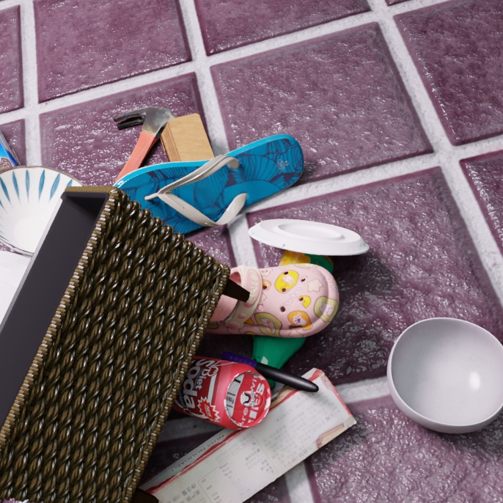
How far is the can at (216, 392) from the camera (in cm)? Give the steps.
Edges: (184, 379), (269, 408)
True size ≈ 10.8 cm
Apparent size = √((269 − 184)² + (408 − 379)²) = 90 px
Focal length ≈ 670 px
Depth = focal length × true size / apparent size = 670 × 10.8 / 90 = 80.4 cm
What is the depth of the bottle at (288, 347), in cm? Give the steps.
Edges: (311, 254), (271, 366)
True size ≈ 15.1 cm
Apparent size = √((311 − 271)² + (366 − 254)²) = 119 px
Depth = focal length × true size / apparent size = 670 × 15.1 / 119 = 85.0 cm
